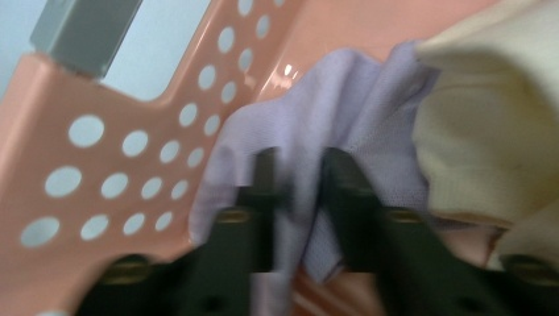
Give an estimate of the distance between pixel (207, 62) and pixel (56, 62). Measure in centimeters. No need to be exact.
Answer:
Approx. 5 cm.
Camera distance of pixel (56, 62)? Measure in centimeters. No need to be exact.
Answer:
Approx. 6 cm.
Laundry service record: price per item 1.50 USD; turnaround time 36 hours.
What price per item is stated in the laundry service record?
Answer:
The stated price per item is 1.50 USD.
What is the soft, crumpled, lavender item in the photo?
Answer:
A piece of fabric.
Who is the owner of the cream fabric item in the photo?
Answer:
The photo cannot show this.
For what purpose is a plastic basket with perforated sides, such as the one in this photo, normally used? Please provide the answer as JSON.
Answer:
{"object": "plastic basket", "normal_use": "holding and carrying items such as laundry"}
